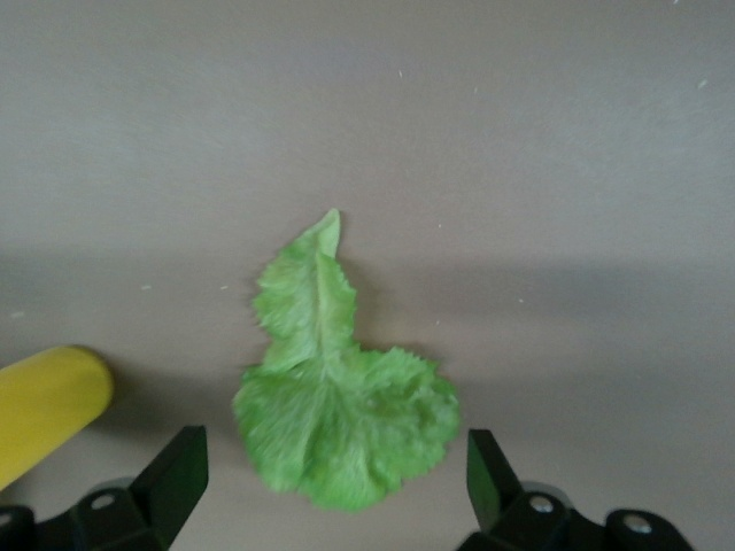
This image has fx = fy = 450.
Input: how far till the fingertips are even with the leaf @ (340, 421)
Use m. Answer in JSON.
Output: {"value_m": 0.081}
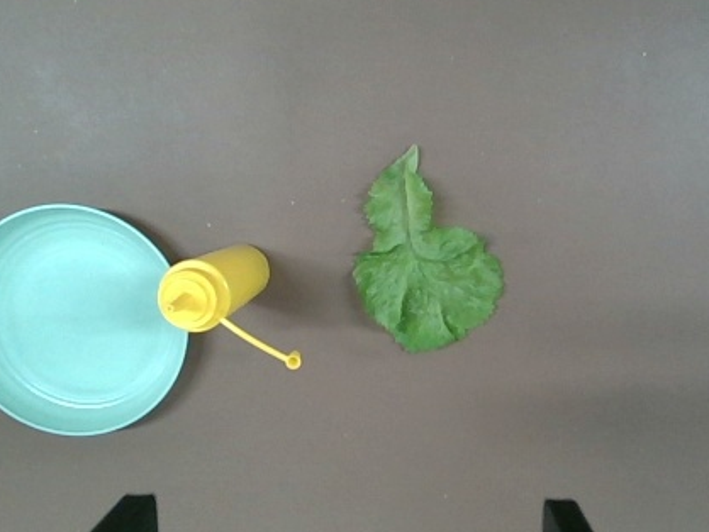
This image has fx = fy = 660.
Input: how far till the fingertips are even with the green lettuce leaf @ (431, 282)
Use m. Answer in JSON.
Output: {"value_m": 0.396}
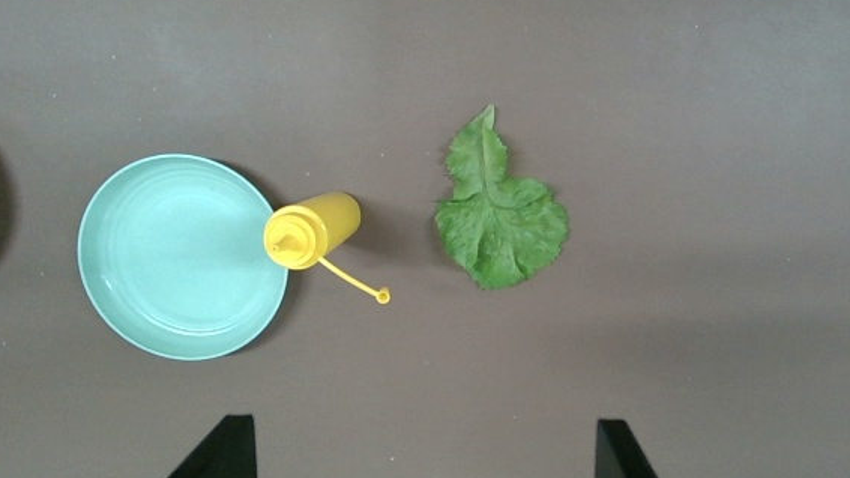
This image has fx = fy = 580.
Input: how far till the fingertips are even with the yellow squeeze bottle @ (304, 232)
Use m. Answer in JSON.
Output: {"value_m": 0.253}
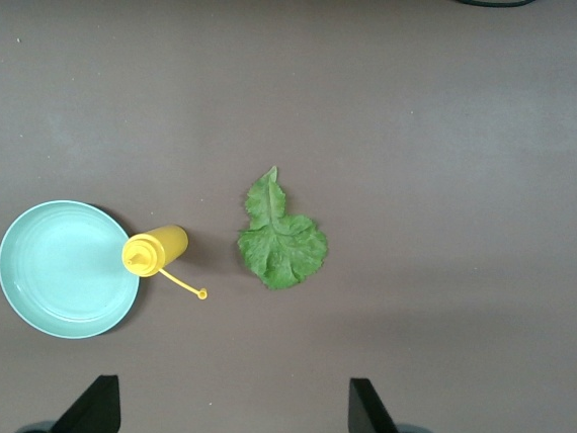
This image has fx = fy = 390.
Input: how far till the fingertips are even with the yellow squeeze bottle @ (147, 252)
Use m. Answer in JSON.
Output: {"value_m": 0.254}
